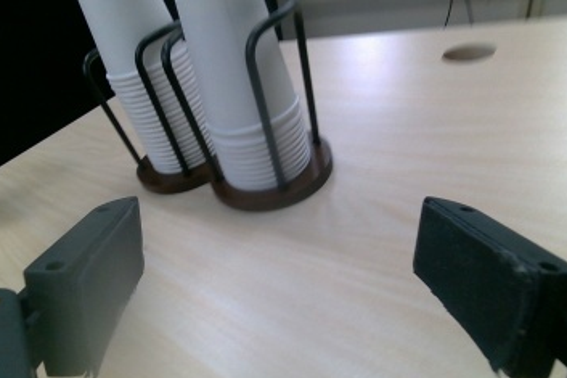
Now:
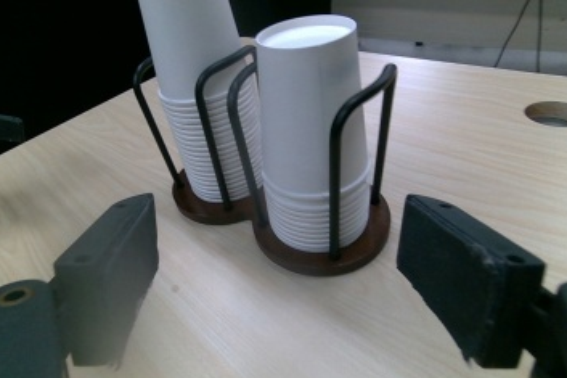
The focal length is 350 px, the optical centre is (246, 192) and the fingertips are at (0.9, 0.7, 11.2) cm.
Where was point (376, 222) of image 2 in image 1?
[319, 160]
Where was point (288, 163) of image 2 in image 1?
[221, 102]
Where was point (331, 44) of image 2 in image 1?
out of view
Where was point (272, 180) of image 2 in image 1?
[213, 126]
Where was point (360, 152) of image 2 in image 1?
[283, 85]
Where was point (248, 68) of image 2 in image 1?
[176, 33]
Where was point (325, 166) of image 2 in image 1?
[251, 96]
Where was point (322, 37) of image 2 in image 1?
out of view
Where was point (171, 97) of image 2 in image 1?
[116, 73]
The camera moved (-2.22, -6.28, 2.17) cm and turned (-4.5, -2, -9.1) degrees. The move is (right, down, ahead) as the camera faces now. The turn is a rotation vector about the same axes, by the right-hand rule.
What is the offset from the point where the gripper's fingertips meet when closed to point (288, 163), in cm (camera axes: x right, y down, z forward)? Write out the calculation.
Same point in image 1: (221, 102)
Lens distortion: small
Without the rotation = (221, 102) rotated by (4.5, 2, 9.1) degrees = (250, 70)
Disparity in y = 70 - 163 = -93 px
Pixels from centre = 70 - 192 = -122 px
Depth = (focal length · move down - pixels from centre · move ahead) / disparity = (350 · (-6.28) - (-122) · 2.17) / (-93) = (-2198 - (-264.74)) / (-93) = -1933.26 / (-93) = 20.8 cm
Right of the camera = (x - centre x) · depth / focal length = (288 - 246) · 20.8 / 350 = 2.5 cm
Down from the camera = (y - centre y) · depth / focal length = (163 - 192) · 20.8 / 350 = -1.7 cm
Offset = (right, down, depth) - fingertips = (2.5, -1.7, 20.8) - (0.9, 0.7, 11.2) = (1.6, -2.4, 9.6) cm
Between the fingers? no
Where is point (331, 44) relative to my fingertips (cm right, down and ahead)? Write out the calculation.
Same point in image 1: out of view, so can't triangulate
Estimated depth ≈ 17.1 cm
Right of the camera = (x - centre x) · depth / focal length = (331 - 246) · 17.1 / 350 = 4.2 cm
Down from the camera = (y - centre y) · depth / focal length = (44 - 192) · 17.1 / 350 = -7.2 cm
Offset = (right, down, depth) - fingertips = (4.2, -7.2, 17.1) - (0.9, 0.7, 11.2) = (3.3, -7.9, 5.9) cm
Between the fingers? no
